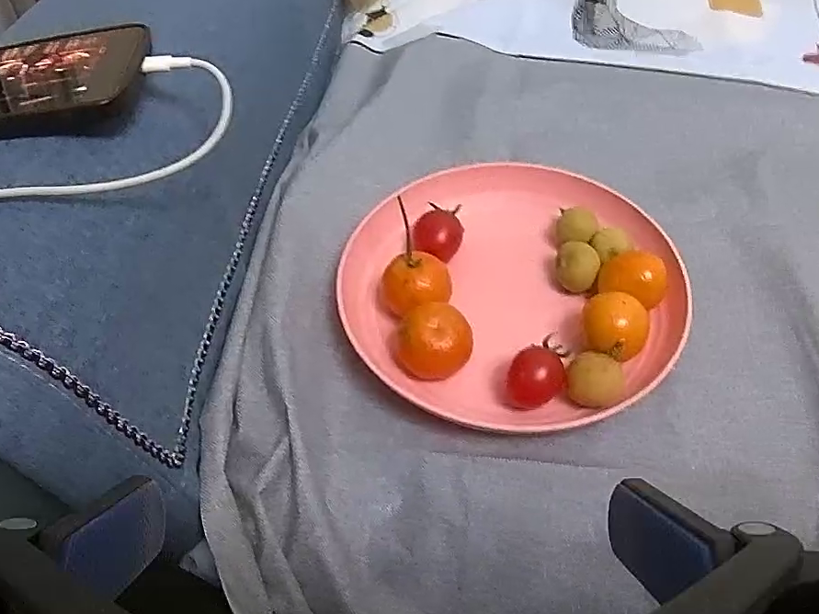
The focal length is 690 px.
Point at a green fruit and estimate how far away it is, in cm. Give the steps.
Pixel: (595, 378)
Opposite edges: (595, 352), (595, 408)
Size in the image = 408 - 352 = 56 px
Real size ≈ 2.8 cm
Distance from the camera = focal length × real size / size in the image = 690 × 2.8 / 56 = 34.5 cm
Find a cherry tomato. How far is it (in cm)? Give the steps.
Pixel: (534, 378)
Opposite edges: (505, 386), (563, 366)
Size in the image = √((563 - 505)² + (386 - 366)²) = 61 px
Real size ≈ 3.1 cm
Distance from the camera = focal length × real size / size in the image = 690 × 3.1 / 61 = 35.1 cm
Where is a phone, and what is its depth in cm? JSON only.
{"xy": [53, 84], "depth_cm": 28.5}
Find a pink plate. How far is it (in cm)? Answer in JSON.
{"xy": [508, 295], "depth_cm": 39.7}
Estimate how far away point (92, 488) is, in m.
0.24
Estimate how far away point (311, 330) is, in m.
0.37
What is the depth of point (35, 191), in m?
0.26
